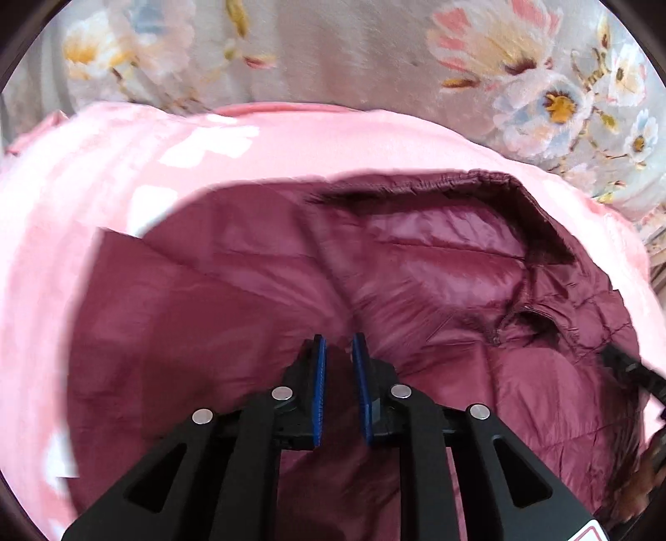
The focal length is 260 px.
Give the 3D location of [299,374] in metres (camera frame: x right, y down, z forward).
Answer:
(-0.012, 0.034, 0.087)

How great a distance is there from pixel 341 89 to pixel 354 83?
0.061 ft

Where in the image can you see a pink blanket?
(104, 167)

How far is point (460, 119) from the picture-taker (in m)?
0.296

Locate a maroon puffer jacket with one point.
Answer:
[437, 258]

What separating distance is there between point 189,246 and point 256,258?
5.0 cm

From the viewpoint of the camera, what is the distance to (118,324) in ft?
0.312

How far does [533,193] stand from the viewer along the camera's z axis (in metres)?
0.285

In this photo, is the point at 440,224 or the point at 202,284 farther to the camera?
the point at 440,224

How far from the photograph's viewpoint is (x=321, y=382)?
0.278ft

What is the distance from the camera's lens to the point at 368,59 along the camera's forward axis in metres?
0.221

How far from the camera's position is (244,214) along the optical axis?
165 mm

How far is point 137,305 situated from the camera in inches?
4.11

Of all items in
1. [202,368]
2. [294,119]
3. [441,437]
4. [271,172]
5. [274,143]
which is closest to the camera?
[441,437]

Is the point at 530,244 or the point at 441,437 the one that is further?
the point at 530,244

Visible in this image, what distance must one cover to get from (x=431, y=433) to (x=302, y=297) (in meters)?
0.096

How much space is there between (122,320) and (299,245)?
0.114 meters

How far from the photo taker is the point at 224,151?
0.225m

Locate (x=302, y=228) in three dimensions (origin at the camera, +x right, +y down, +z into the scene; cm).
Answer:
(-2.0, -3.3, 16.4)
